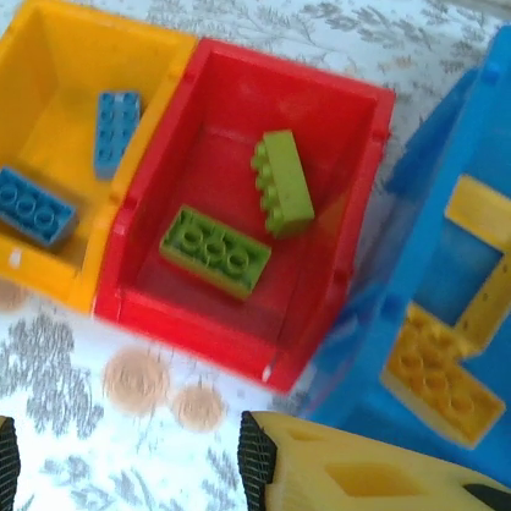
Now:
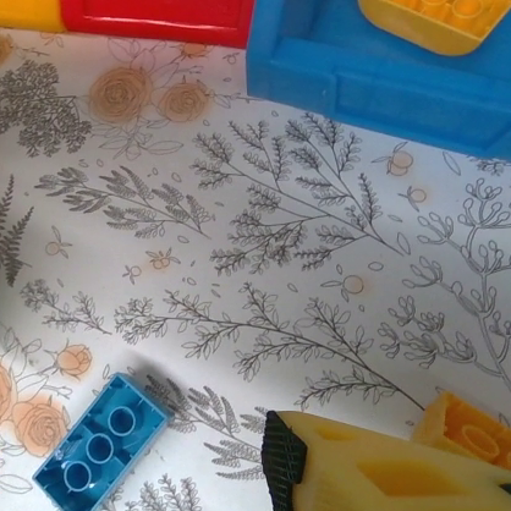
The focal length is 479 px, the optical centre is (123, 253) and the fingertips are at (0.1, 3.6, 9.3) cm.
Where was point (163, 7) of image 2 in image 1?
[197, 339]
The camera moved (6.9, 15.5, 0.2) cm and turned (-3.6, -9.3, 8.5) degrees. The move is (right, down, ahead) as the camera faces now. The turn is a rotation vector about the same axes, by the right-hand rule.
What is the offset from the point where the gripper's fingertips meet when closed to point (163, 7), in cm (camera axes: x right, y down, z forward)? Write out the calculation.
Match in image 1: (197, 339)
Lens distortion: small
With the camera's turn undone = (197, 339) rotated by (3.6, 9.3, -8.5) degrees = (288, 293)
Shift in y = 293 - 7 = 286 px
Pixels from centre = 293 - 253 = 40 px
Depth = (focal length * move down - pixels from centre * move ahead) / shift = (479 * 15.5 - 40 * 0.2) / 286 = (7424.5 - 8) / 286 = 7416.5 / 286 = 25.9 cm
Right of the camera = (x - centre x) * depth / focal length = (163 - 123) * 25.9 / 479 = 2.2 cm
Down from the camera = (y - centre y) * depth / focal length = (7 - 253) * 25.9 / 479 = -13.3 cm
From the fingertips = (right, down, depth) - fingertips = (2.2, -13.3, 25.9) - (0.1, 3.6, 9.3) = (2.1, -16.9, 16.6) cm
Is that point where the fingertips would close? no
